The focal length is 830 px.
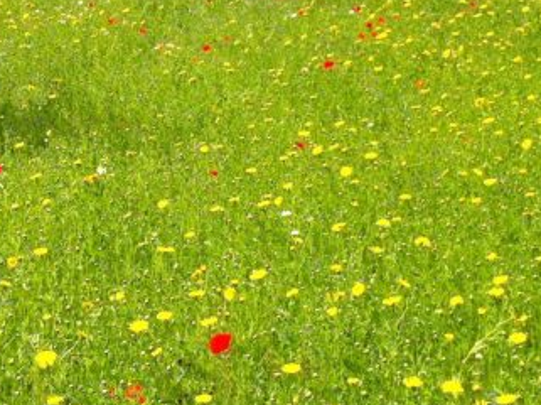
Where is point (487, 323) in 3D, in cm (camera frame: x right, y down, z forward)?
(111, 61, 447)

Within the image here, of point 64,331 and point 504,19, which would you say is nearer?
point 64,331

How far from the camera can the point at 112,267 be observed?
5.10m

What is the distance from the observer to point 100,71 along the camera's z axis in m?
9.69

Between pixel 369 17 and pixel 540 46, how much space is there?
2566 millimetres

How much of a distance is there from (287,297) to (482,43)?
22.3ft

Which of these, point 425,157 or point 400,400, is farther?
point 425,157

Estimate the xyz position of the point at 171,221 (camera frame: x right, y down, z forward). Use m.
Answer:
(-0.69, 0.13, 5.70)

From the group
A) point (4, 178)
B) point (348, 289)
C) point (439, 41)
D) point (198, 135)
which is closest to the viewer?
point (348, 289)

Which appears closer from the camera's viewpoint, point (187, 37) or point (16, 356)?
point (16, 356)

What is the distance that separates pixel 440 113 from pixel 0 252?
180 inches

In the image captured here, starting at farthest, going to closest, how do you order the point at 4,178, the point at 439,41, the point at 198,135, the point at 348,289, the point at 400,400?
the point at 439,41
the point at 198,135
the point at 4,178
the point at 348,289
the point at 400,400

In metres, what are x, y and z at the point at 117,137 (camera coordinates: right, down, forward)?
(-1.43, -0.60, 7.55)

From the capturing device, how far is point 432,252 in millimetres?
5292

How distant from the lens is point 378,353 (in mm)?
4214

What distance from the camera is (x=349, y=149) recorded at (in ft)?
23.4

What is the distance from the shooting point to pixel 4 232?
553 centimetres

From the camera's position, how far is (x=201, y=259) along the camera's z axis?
5.26 metres

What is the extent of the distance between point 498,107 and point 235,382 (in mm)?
5182

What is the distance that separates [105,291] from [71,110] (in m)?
4.03

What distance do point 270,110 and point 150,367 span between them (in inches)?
184

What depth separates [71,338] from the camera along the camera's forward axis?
4216 mm

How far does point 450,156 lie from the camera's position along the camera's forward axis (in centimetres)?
690
